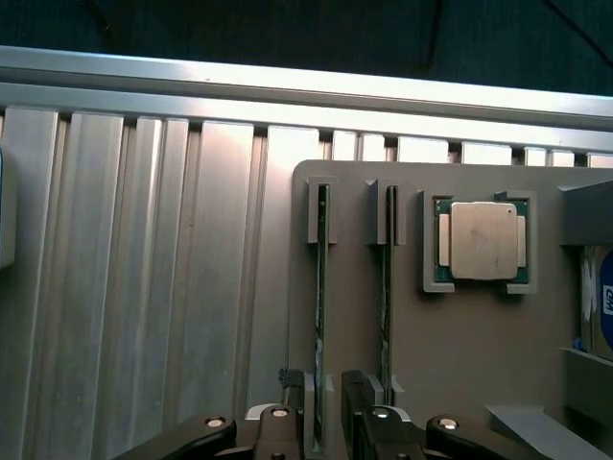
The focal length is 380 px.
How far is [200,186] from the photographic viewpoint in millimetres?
229

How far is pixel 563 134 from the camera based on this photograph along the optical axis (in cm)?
23.7

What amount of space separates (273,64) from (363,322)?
1.040 meters

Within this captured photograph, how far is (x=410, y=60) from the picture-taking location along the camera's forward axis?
1121 mm

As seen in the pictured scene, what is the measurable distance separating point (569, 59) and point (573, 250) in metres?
1.252

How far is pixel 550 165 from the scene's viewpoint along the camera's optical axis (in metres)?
0.236

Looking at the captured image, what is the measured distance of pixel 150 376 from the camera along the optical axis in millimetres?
220

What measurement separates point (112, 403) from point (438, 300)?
20.1cm

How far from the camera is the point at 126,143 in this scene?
23.1 cm

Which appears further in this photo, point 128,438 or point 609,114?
point 609,114

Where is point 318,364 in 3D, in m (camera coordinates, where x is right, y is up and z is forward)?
(0.007, -0.073, 0.203)

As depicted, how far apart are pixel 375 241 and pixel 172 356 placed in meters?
0.137

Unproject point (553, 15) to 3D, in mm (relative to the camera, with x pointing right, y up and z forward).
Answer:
(760, 659, 1163)

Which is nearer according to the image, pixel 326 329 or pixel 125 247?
pixel 326 329

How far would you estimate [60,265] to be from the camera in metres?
0.223

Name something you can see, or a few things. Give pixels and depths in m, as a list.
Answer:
- ribbed metal table (143, 288): 0.224 m
- square silver processor chip (483, 239): 0.208 m
- blue-and-white label (601, 308): 0.200 m
- grey holder (460, 347): 0.217 m

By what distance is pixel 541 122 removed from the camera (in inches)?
9.42
